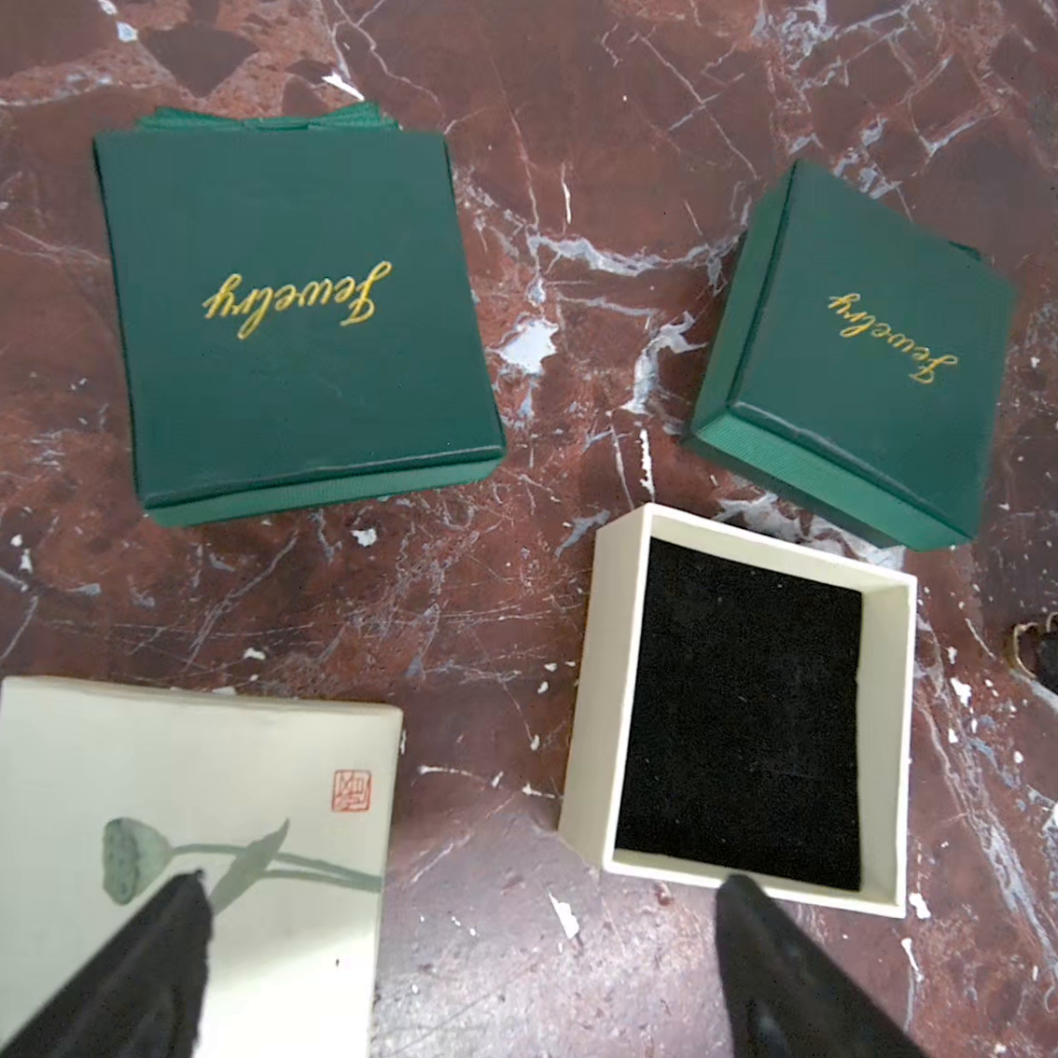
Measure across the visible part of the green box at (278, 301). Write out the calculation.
Real size ≈ 8.1 cm
Endpoints: (121, 325), (466, 274)
Apparent size = √((466 − 121)² + (325 − 274)²) = 349 px
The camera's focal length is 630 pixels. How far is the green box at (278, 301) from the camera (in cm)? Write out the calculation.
Depth = focal length × real size / apparent size = 630 × 8.1 / 349 = 14.6 cm
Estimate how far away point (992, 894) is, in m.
0.20
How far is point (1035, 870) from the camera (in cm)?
21.0
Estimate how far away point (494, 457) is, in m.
0.16
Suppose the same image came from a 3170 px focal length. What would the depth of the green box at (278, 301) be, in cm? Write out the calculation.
Depth = focal length × real size / apparent size = 3170 × 8.1 / 349 = 73.6 cm
